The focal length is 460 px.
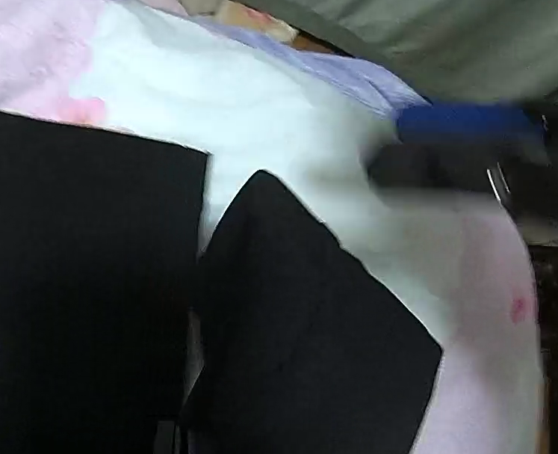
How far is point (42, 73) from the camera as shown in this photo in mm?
224

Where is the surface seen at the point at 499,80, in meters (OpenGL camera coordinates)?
(0.636, 0.433, -1.157)

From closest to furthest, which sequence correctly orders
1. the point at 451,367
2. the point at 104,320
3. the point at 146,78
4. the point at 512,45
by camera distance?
the point at 104,320
the point at 146,78
the point at 451,367
the point at 512,45

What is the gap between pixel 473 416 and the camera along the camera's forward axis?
28.9 centimetres

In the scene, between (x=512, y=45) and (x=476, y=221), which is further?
(x=512, y=45)

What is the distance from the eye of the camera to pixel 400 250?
0.938 ft

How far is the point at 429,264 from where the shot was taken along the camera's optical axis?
0.294 m

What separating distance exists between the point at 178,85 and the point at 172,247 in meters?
0.100

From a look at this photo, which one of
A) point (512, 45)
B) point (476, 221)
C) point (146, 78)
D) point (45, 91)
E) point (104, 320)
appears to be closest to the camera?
point (104, 320)

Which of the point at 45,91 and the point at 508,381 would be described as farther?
the point at 508,381

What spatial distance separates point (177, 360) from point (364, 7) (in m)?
1.068

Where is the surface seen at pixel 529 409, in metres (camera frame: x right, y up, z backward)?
(0.223, -0.138, -0.329)

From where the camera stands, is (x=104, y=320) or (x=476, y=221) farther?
(x=476, y=221)

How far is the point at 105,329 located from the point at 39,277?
40 millimetres

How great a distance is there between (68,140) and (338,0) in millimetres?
1000

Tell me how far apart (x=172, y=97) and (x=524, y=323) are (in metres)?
0.317

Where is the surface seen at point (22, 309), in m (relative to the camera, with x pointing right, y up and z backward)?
(-0.115, -0.034, -0.181)

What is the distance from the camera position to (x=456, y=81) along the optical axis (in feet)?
3.957

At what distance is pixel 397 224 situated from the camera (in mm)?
291

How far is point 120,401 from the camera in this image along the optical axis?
18.9 cm

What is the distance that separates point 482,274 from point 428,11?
922 millimetres

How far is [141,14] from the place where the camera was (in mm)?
269

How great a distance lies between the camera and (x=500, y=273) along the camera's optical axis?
0.335 m
